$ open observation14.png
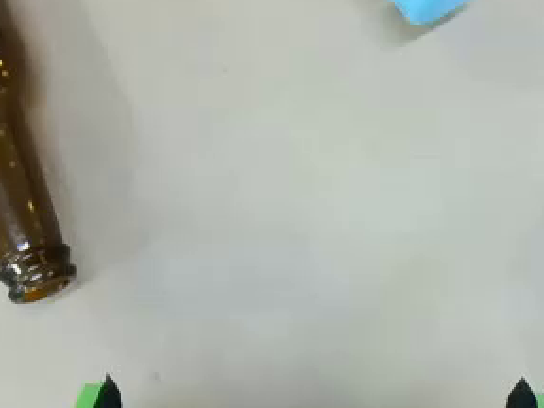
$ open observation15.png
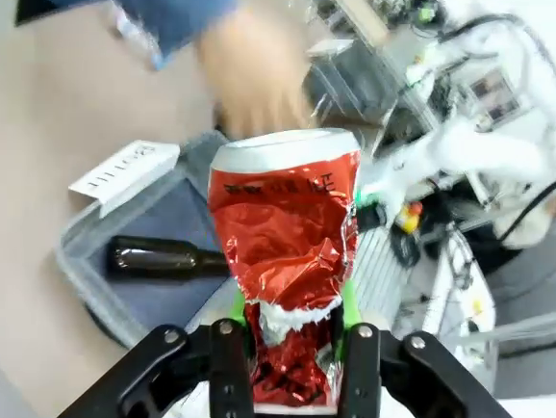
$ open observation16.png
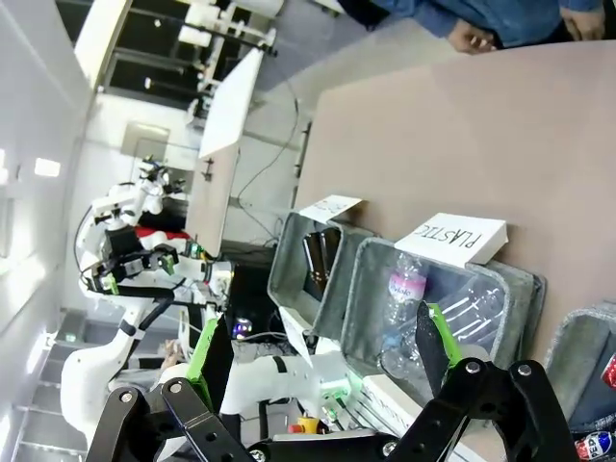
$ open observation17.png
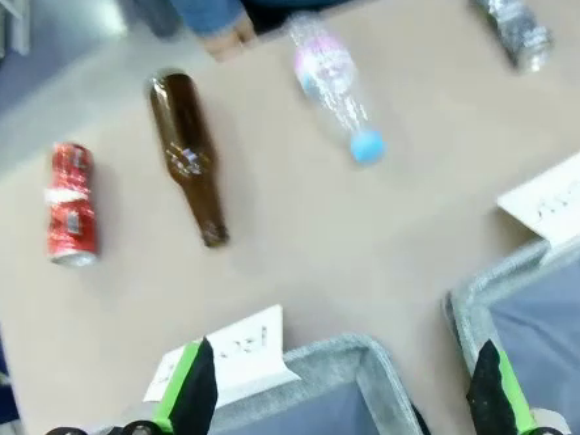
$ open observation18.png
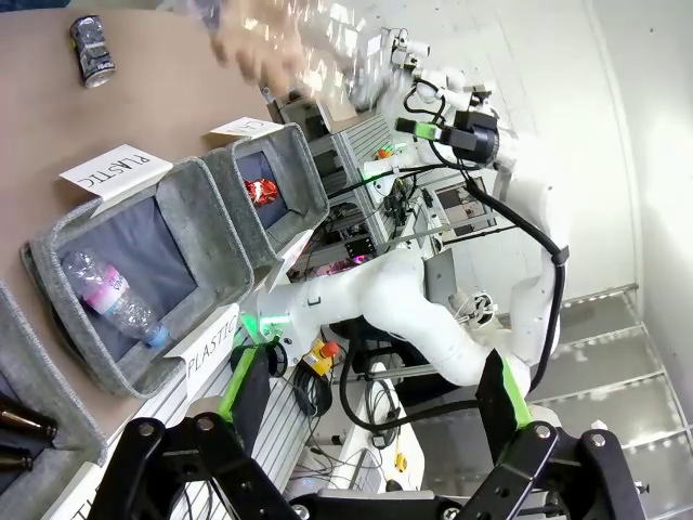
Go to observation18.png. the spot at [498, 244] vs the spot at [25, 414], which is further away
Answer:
the spot at [498, 244]
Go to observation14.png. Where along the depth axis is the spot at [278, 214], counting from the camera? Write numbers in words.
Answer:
twenty-four centimetres
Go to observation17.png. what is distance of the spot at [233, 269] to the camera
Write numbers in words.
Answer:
forty-six centimetres
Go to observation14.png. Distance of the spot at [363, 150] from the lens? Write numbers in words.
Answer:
twenty-four centimetres
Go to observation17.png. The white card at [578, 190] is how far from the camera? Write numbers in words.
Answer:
thirty-six centimetres
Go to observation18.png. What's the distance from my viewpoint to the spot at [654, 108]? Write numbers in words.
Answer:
one hundred seventy-six centimetres
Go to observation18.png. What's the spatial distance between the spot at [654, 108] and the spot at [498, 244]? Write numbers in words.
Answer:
one hundred seventy centimetres
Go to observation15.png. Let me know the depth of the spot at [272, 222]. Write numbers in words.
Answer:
eleven centimetres
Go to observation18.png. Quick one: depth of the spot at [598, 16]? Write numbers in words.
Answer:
one hundred ninety-five centimetres
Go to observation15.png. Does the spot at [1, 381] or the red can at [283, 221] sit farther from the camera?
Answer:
the spot at [1, 381]
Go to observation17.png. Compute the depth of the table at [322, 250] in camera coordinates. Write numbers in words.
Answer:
forty-five centimetres
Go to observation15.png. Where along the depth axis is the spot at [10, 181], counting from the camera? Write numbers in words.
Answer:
thirty-eight centimetres
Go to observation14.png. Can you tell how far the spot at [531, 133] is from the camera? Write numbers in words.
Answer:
twenty-three centimetres
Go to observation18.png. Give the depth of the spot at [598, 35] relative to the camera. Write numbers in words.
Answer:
two hundred three centimetres
